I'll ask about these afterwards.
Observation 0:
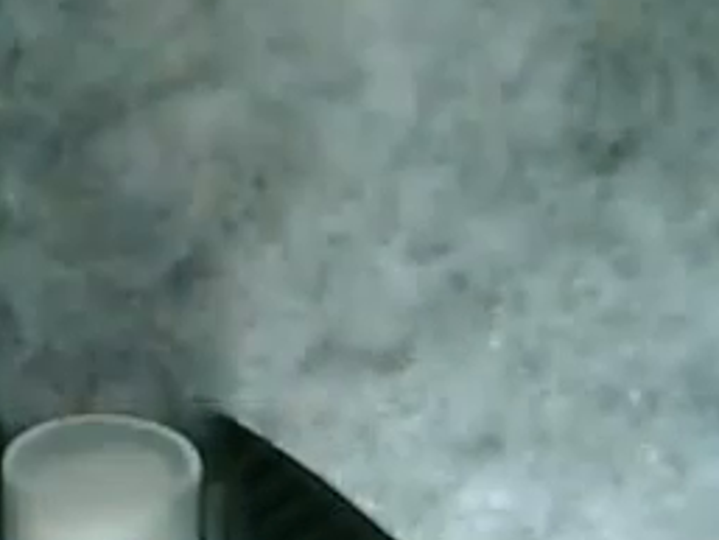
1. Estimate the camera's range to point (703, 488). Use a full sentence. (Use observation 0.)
The distance between the camera and point (703, 488) comes out to 149 millimetres.
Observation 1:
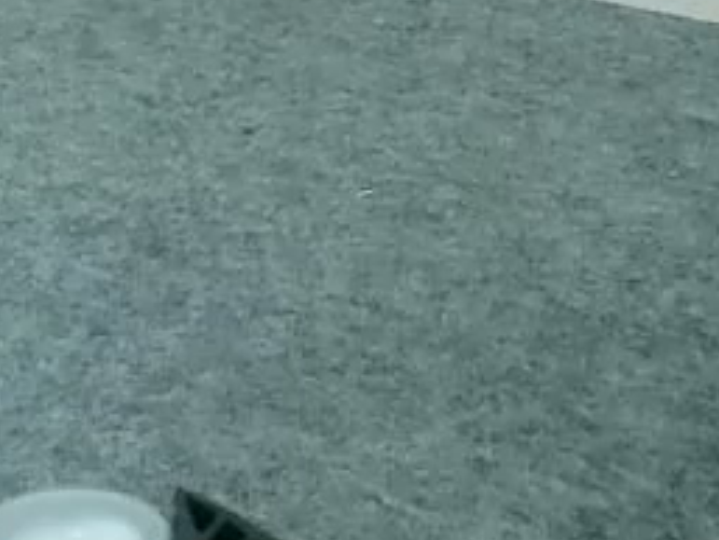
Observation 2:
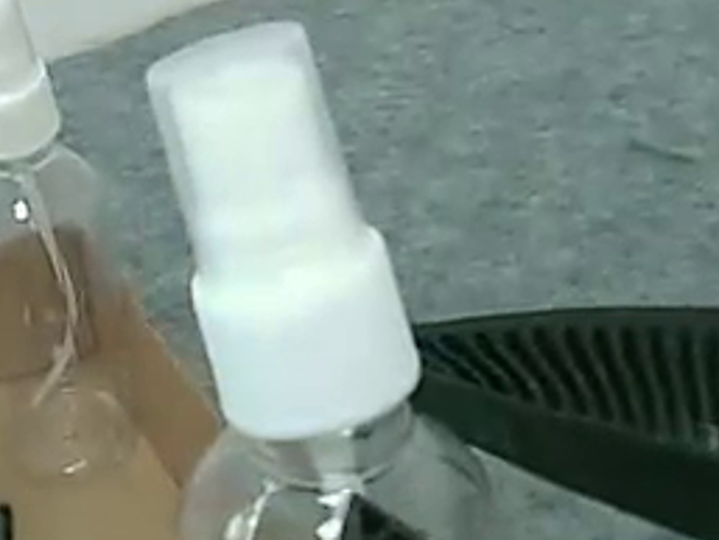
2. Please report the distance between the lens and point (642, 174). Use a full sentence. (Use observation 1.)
The estimated depth of point (642, 174) from the camera is 451 millimetres.
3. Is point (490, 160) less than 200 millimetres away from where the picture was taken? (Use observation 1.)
no
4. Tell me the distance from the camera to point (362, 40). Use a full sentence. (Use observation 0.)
The depth of point (362, 40) is 109 millimetres.
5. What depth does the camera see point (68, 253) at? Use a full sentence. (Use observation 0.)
The camera depth at point (68, 253) is 107 millimetres.
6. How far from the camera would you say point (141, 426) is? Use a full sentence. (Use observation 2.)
Looking through the camera, point (141, 426) is about 365 millimetres away.
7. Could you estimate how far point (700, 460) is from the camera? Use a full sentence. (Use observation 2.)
By my estimate, point (700, 460) is 183 millimetres from the camera.
